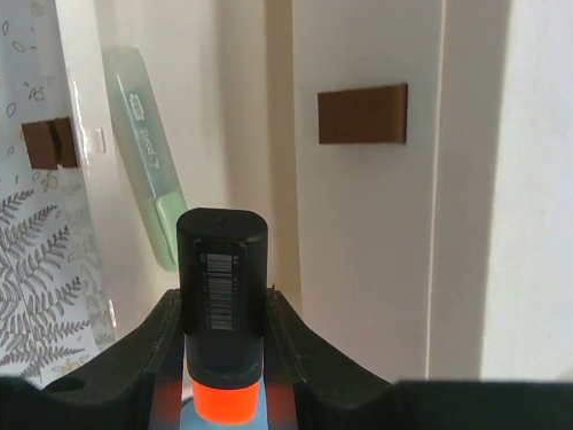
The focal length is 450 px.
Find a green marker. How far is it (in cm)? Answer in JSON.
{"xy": [144, 134], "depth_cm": 22.8}
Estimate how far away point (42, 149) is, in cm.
18.4
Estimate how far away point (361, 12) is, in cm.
16.1
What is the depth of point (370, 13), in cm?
15.8
